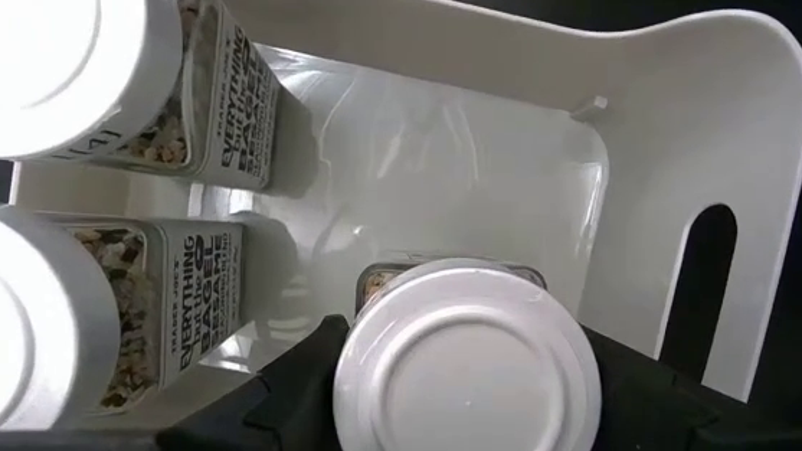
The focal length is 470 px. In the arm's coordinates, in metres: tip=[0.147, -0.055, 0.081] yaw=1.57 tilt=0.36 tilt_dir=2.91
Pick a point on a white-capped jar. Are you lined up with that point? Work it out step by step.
White-capped jar: at (465, 383)
Going straight down, the gripper lands at: (447, 339)
Offset right in the image ≈ -0.004 m
Offset up in the image ≈ -0.001 m
Image right, in the arm's axes = (cos(yaw), sin(yaw)) = (cos(1.57), sin(1.57)) = (0.001, 1.000)
Image up, in the arm's axes = (-sin(yaw), cos(yaw)) = (-1.000, 0.001)
Move = offset right * image right + offset up * image up = -0.004 * (0.001, 1.000) + (-0.001) * (-1.000, 0.001) = (0.001, -0.004) m
Target = tip + move = (0.147, -0.055) + (0.001, -0.004) = (0.148, -0.059) m
Length of the move = sqrt(0.001^2 + (-0.004)^2) = 0.004 m
Lined up (within 0.02 m)? 0.004 < 0.02, so yes
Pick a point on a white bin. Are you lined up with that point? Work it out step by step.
White bin: at (746, 124)
Going straight down, the gripper lands at: (447, 339)
Offset right in the image ≈ 0.078 m
Offset up in the image ≈ 0.053 m
Image right, in the arm's axes = (cos(yaw), sin(yaw)) = (cos(1.57), sin(1.57)) = (0.001, 1.000)
Image up, in the arm's axes = (-sin(yaw), cos(yaw)) = (-1.000, 0.001)
Move = offset right * image right + offset up * image up = 0.078 * (0.001, 1.000) + 0.053 * (-1.000, 0.001) = (-0.053, 0.078) m
Target = tip + move = (0.147, -0.055) + (-0.053, 0.078) = (0.094, 0.023) m
Length of the move = sqrt((-0.053)^2 + 0.078^2) = 0.094 m
Lined up (within 0.02 m)? 0.094 >= 0.02, so no
